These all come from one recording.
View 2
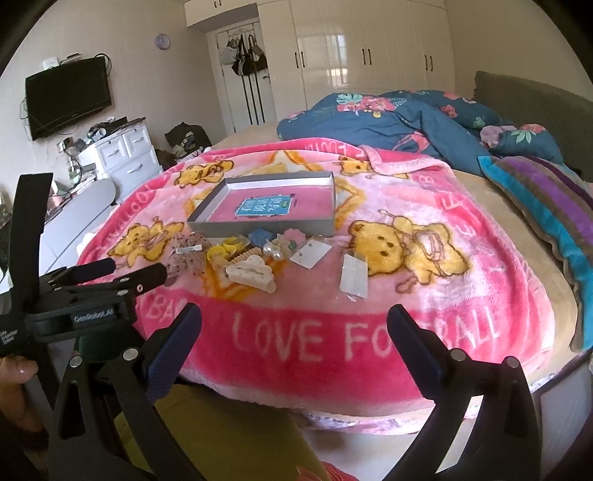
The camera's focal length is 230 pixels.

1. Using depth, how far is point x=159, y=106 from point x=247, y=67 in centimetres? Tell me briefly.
Just about 156.6 centimetres.
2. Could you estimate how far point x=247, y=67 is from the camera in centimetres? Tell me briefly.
257.4 centimetres.
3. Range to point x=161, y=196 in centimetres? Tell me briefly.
About 65.0 centimetres from the camera.
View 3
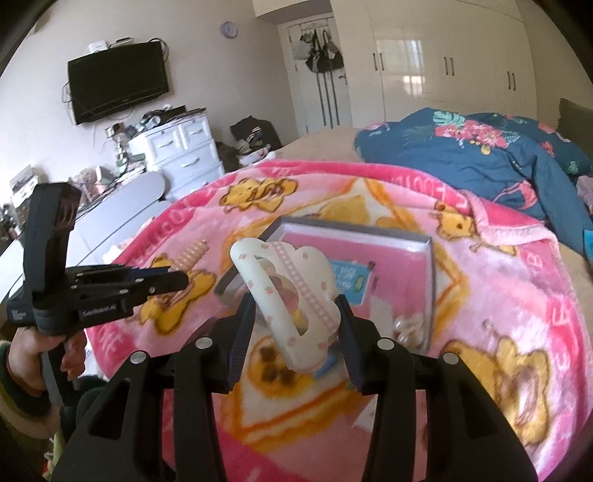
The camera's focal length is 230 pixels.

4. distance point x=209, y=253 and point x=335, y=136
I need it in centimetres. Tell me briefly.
Somewhere around 119.0 centimetres.
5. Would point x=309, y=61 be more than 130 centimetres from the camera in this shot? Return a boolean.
true
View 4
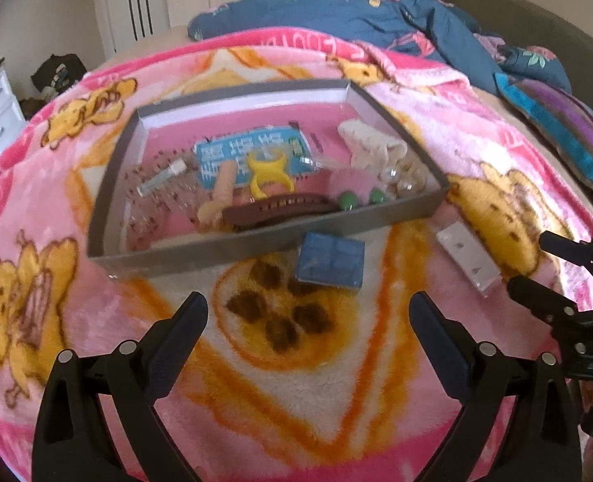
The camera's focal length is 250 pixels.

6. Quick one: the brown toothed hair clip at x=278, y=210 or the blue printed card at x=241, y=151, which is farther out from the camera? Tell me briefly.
The blue printed card lies farther out.
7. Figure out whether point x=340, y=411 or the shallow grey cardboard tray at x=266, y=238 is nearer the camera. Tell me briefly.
It looks like point x=340, y=411 is nearer.
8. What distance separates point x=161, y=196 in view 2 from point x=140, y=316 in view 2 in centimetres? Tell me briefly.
They're about 49.2 centimetres apart.
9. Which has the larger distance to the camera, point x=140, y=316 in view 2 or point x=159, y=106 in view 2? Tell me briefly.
point x=159, y=106 in view 2
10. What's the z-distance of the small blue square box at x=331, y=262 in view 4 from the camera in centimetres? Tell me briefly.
Its depth is about 16.3 centimetres.
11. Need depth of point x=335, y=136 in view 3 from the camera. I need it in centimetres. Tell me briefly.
Its depth is about 131.9 centimetres.
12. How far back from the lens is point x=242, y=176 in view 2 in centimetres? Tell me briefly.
I'd say 60.5 centimetres.
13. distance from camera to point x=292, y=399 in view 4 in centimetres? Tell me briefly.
Around 13.1 centimetres.
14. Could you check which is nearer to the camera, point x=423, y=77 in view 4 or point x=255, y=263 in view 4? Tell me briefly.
Point x=255, y=263 in view 4.
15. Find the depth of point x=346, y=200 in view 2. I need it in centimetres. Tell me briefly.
The depth is 50.2 centimetres.
